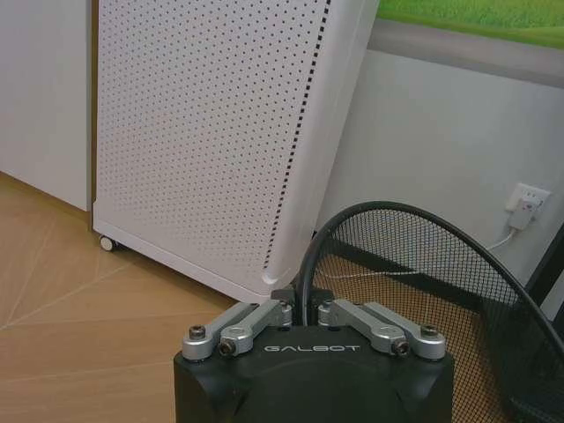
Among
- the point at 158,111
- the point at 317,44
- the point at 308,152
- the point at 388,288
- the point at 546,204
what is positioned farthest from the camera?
the point at 388,288

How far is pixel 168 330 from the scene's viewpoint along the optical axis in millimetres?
786

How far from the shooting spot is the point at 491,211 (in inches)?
40.91

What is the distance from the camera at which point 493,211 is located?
1.04 meters

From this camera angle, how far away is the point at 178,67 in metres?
0.72

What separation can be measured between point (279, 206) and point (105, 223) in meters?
0.54

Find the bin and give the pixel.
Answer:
[414, 251]

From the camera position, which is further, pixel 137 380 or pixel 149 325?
pixel 149 325

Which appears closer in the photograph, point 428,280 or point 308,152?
point 308,152

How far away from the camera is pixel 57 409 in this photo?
1.892ft

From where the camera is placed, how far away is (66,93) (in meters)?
0.92

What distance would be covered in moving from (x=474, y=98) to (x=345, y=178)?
444 mm

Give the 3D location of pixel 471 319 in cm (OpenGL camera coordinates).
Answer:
(60.2, -32.6, -109.6)

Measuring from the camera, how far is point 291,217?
750 millimetres

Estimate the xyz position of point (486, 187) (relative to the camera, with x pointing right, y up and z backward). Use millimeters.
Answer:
(608, 88, -1026)

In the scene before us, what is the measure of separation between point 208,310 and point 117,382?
26.9cm

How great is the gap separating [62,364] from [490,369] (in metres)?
1.00

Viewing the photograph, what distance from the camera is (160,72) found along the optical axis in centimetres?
74.5
